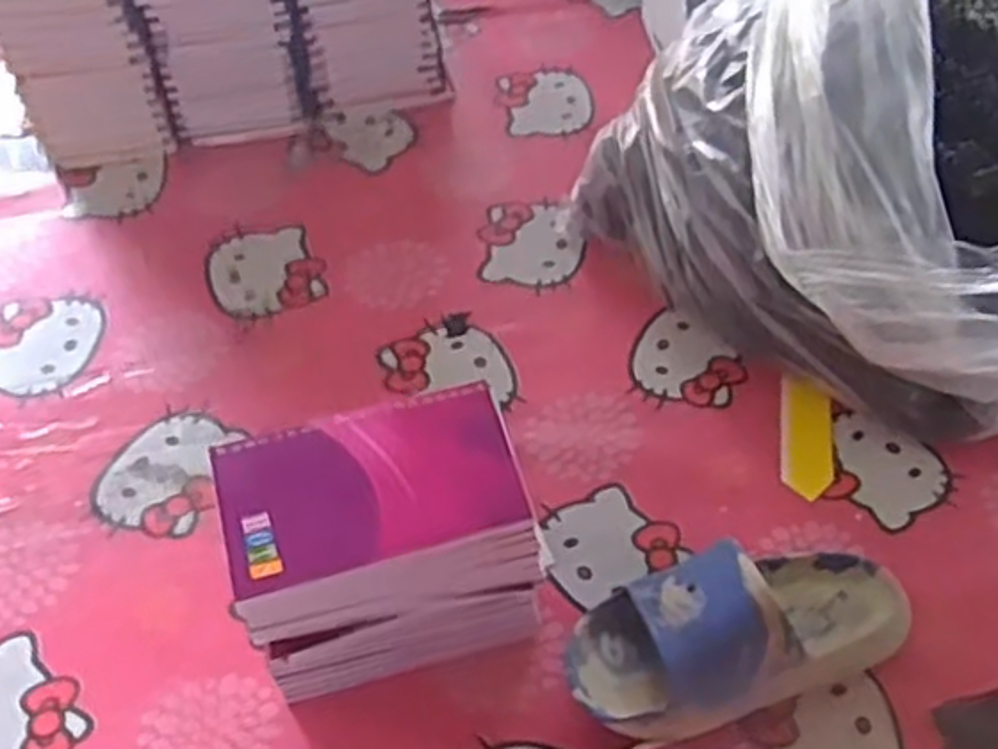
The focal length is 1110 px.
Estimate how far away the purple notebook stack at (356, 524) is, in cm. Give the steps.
Opposite edges: (230, 607), (537, 525)
Physical size across the line of sight ≈ 15.3 cm
Size in the image = √((537 - 230)² + (607 - 525)²) = 318 px
Distance from the camera = focal length · physical size / size in the image = 1110 · 15.3 / 318 = 53.4 cm
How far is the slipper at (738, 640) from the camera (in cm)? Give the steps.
Opposite edges: (572, 694), (890, 572)
Physical size across the line of sight ≈ 16.6 cm
Size in the image = √((890 - 572)² + (694 - 572)²) = 341 px
Distance from the camera = focal length · physical size / size in the image = 1110 · 16.6 / 341 = 54.0 cm
